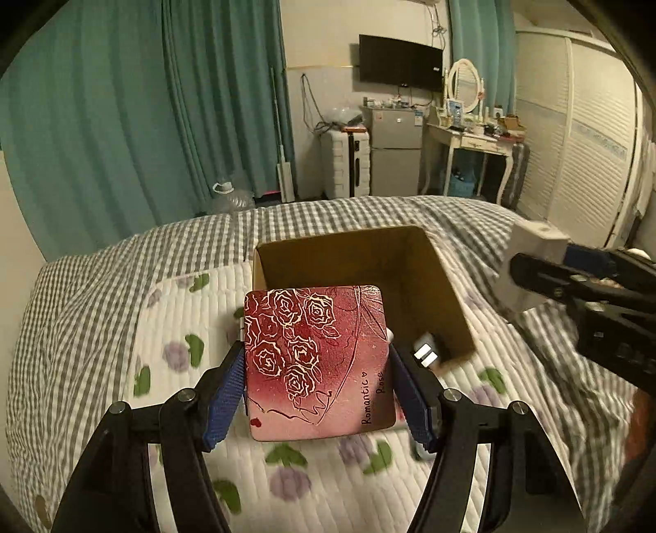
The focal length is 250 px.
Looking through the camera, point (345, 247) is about 1.0 feet away.
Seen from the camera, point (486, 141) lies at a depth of 4.7 feet.
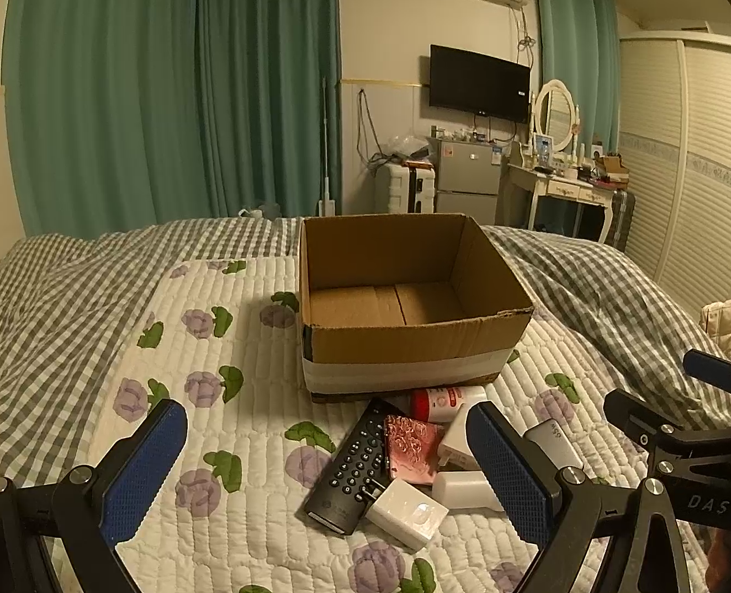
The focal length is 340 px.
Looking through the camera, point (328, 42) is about 5.6 feet away.
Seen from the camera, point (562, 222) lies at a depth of 7.3 feet.
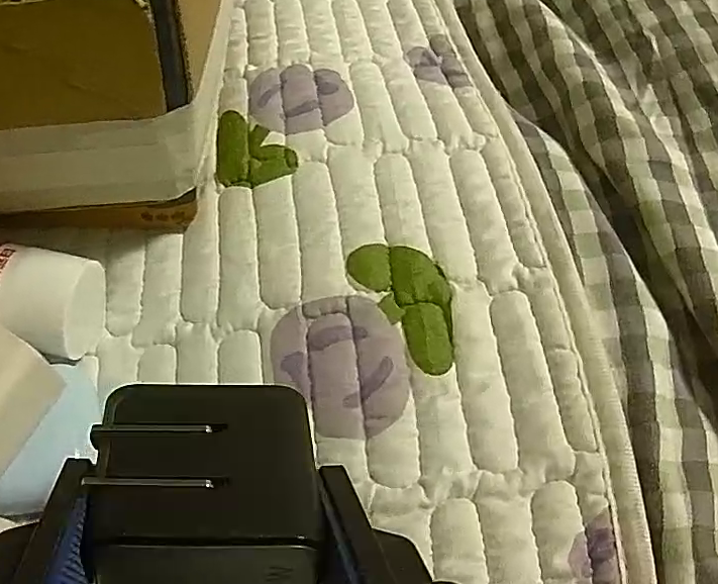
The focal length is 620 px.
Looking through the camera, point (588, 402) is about 0.6 feet away.
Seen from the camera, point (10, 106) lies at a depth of 0.5 feet.
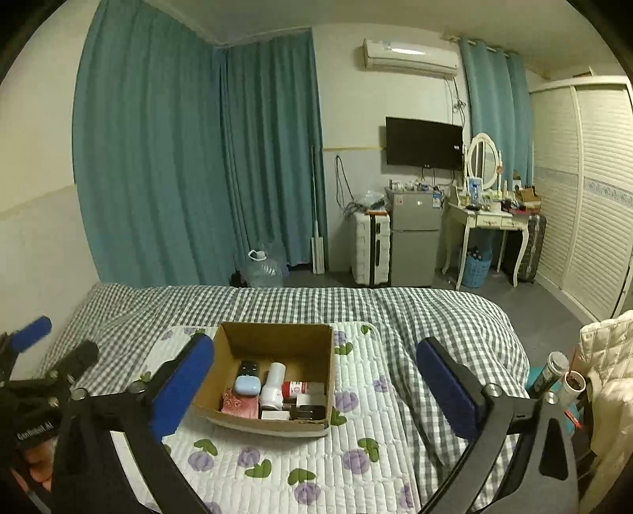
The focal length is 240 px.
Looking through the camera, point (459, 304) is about 1.9 feet away.
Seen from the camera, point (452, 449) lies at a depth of 0.8 feet.
